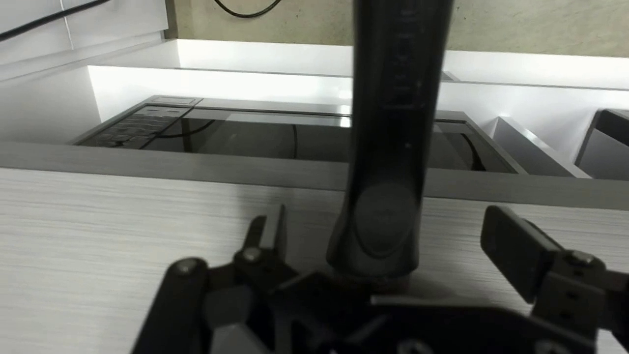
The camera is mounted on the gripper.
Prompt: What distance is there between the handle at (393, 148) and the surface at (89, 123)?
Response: roughly 69.0 centimeters

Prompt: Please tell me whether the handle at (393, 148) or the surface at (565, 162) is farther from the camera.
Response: the surface at (565, 162)

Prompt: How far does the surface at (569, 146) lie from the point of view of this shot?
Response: roughly 59.4 centimeters

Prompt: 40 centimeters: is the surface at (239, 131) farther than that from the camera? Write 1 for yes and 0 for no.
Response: 1

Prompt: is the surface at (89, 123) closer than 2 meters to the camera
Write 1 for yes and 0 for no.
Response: 1

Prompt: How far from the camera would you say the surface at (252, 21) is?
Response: roughly 103.0 centimeters

